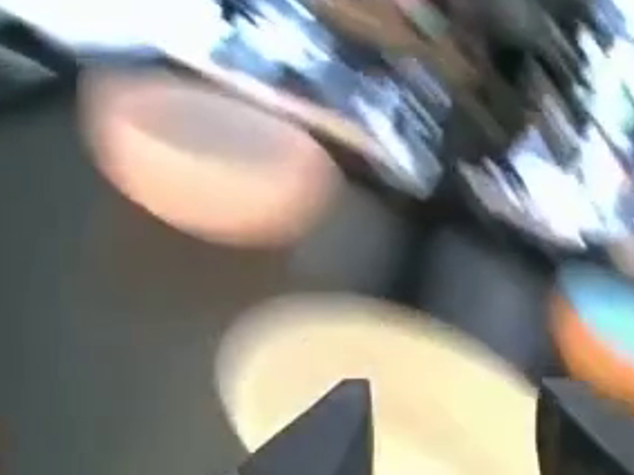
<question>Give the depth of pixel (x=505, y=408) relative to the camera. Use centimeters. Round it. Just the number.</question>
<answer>37</answer>
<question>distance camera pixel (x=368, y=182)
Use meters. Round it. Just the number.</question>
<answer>0.77</answer>
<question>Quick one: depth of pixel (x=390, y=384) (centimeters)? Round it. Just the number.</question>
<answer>39</answer>
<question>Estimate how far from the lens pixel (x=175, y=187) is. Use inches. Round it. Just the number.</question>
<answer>21</answer>
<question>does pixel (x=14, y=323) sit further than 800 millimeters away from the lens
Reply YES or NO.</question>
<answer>NO</answer>
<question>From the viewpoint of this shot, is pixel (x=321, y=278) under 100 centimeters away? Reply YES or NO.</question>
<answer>YES</answer>
